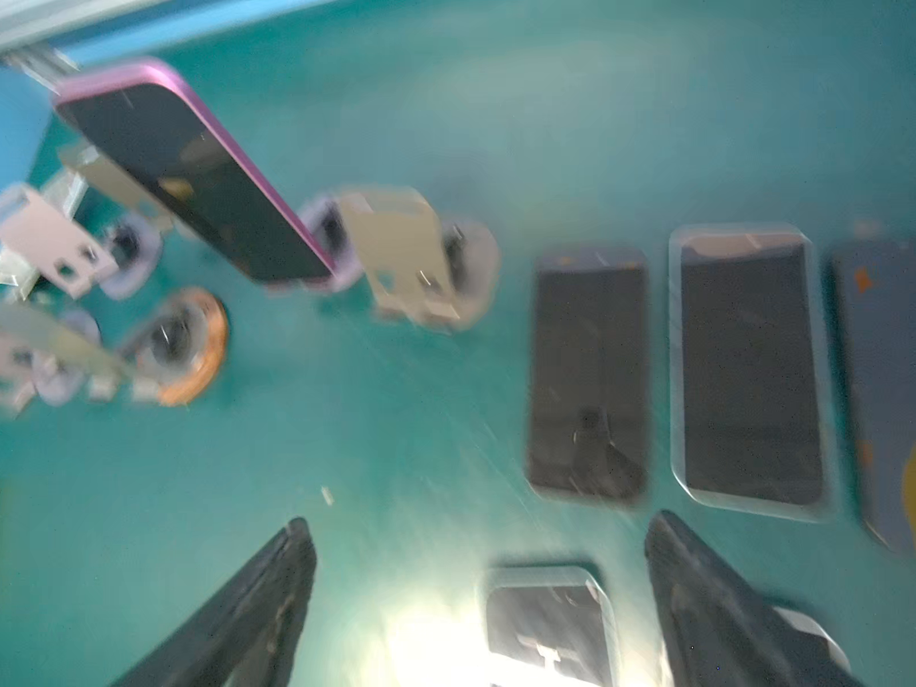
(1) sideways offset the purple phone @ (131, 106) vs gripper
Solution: 15.3 centimetres left
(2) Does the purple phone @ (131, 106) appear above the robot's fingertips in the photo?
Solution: yes
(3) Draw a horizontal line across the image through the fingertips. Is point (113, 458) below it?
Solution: no
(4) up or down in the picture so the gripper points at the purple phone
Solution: up
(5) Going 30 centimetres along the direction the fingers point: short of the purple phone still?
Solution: no
